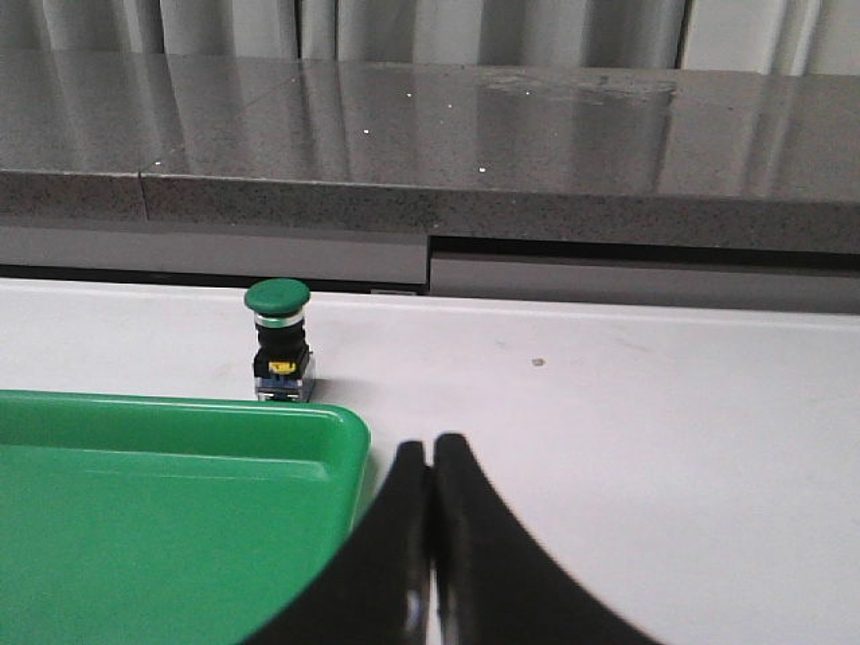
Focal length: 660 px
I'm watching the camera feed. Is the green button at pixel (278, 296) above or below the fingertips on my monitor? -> Above.
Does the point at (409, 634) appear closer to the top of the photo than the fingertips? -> No.
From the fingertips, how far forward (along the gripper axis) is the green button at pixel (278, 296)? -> 10.5 in.
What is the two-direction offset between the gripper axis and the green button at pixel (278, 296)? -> Left 3.6 in and down 2.3 in.
